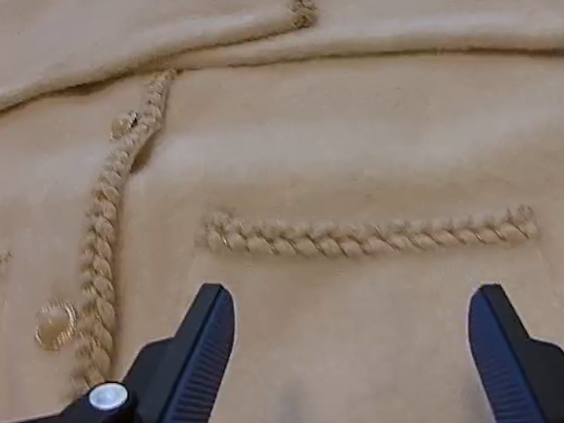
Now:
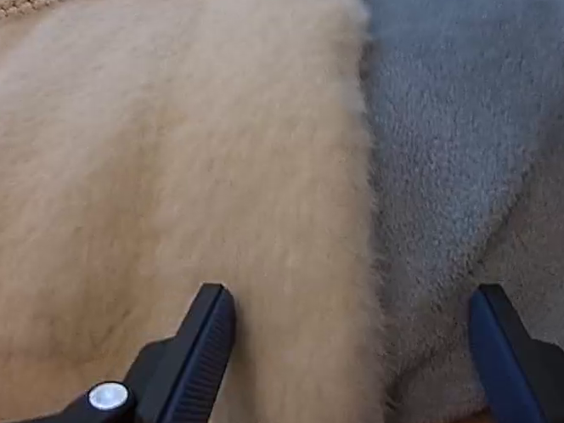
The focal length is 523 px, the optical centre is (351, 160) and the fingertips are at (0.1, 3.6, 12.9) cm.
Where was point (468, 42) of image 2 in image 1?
out of view
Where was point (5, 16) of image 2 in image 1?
[273, 251]
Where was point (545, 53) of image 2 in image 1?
out of view
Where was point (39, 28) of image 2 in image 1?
[348, 292]
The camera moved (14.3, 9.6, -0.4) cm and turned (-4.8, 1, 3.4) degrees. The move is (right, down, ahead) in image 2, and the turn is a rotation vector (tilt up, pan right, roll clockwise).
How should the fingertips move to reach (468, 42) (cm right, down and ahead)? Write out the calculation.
Match in image 1: out of view, so can't triangulate
Depth: about 15.5 cm
Right of the camera: about 3.6 cm
Down from the camera: about -3.6 cm
From the fingertips = (right, down, depth) - fingertips = (3.6, -3.6, 15.5) - (0.1, 3.6, 12.9) = (3.5, -7.2, 2.6) cm
Between the fingers? no
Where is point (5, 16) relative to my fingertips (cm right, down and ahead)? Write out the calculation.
Match in image 1: (273, 251)
Lens distortion: too large to triangulate
Depth: about 21.6 cm
Right of the camera: about -17.7 cm
Down from the camera: about -7.3 cm
From the fingertips = (right, down, depth) - fingertips = (-17.7, -7.3, 21.6) - (0.1, 3.6, 12.9) = (-17.8, -10.9, 8.7) cm
Between the fingers? no
